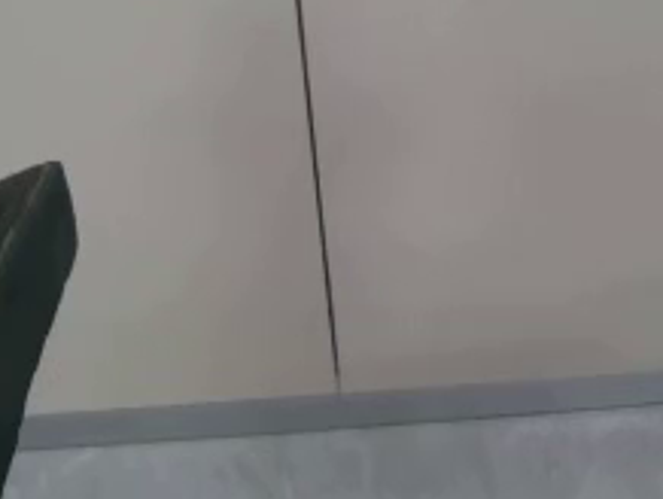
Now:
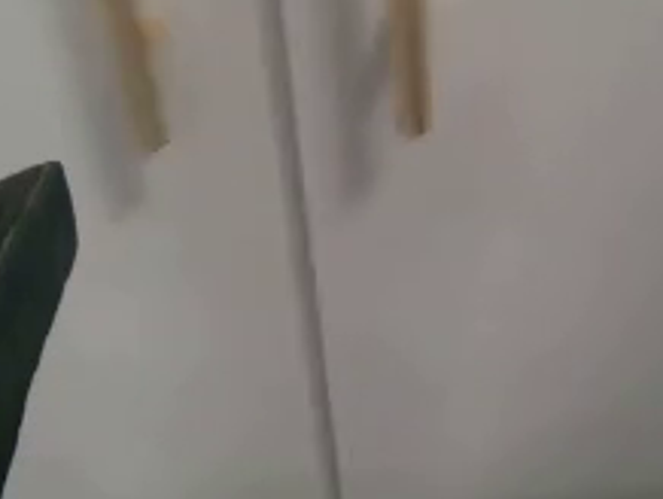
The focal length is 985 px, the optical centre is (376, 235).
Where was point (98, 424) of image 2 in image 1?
[167, 75]
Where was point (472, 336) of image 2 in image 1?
[401, 15]
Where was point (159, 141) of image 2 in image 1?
out of view
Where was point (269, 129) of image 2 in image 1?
out of view
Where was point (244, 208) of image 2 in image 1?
out of view
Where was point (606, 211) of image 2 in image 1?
out of view
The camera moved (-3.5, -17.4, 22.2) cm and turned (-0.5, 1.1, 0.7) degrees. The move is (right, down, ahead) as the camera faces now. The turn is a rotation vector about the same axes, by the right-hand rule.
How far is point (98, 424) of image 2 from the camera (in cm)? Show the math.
In image 1: (167, 75)
Lens distortion: small
Corrected for the turn = (167, 75) rotated by (0.5, -1.1, -0.7) degrees = (145, 68)
Disparity in y = 68 - 424 = -356 px
Pixels from centre = 68 - 235 = -167 px
Depth = (focal length * move down - pixels from centre * move ahead) / disparity = (985 * (-17.4) - (-167) * 22.2) / (-356) = (-17139 - (-3707.4)) / (-356) = -13431.6 / (-356) = 37.7 cm
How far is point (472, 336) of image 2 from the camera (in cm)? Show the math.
In image 1: (401, 15)
Lens distortion: small
Corrected for the turn = (401, 15) rotated by (0.5, -1.1, -0.7) degrees = (379, 6)
Disparity in y = 6 - 336 = -330 px
Pixels from centre = 6 - 235 = -229 px
Depth = (focal length * move down - pixels from centre * move ahead) / disparity = (985 * (-17.4) - (-229) * 22.2) / (-330) = (-17139 - (-5083.8)) / (-330) = -12055.2 / (-330) = 36.5 cm
